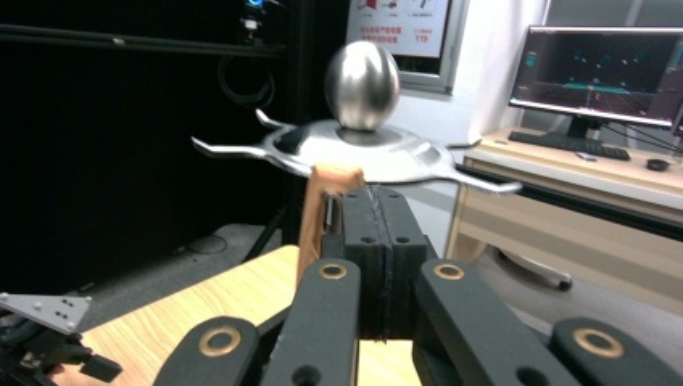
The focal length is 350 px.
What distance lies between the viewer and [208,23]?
132.2 centimetres

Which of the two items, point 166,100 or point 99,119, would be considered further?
point 166,100

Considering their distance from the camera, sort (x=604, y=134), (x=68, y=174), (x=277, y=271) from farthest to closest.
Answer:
(x=604, y=134)
(x=68, y=174)
(x=277, y=271)

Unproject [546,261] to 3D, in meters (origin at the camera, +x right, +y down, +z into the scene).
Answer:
(0.798, 0.260, 1.339)

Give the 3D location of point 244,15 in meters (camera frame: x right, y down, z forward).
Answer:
(-0.381, -0.712, 1.382)

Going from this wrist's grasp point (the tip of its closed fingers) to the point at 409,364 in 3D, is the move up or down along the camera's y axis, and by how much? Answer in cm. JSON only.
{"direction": "down", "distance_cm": 24.9}

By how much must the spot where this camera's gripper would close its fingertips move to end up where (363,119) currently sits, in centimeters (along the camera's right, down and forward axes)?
(0.1, -3.9, 3.2)

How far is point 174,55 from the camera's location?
1309mm

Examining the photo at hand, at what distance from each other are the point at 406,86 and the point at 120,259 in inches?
55.58

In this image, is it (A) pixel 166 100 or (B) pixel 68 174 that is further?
(A) pixel 166 100

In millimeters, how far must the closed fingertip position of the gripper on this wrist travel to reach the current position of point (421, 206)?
1540

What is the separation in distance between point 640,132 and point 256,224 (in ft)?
6.291

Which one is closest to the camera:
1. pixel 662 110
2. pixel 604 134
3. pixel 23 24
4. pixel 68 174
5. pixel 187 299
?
pixel 187 299

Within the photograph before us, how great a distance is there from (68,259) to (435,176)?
5.145 ft

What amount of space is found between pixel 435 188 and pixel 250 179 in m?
0.926

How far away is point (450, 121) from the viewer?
144.0cm

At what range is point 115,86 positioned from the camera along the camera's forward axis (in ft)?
3.930

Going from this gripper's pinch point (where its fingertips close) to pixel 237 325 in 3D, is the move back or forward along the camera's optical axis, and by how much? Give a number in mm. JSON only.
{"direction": "back", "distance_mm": 56}

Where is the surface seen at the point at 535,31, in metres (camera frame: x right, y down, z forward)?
(0.846, -0.704, 1.498)

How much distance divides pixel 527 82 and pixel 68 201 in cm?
190.6

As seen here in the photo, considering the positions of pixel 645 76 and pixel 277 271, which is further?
pixel 645 76

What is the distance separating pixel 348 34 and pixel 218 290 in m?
1.374

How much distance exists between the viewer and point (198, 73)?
4.607 ft

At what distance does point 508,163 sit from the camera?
4.260 feet

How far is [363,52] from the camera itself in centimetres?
13.8

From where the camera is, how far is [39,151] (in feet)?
3.619

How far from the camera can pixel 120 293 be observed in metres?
1.454
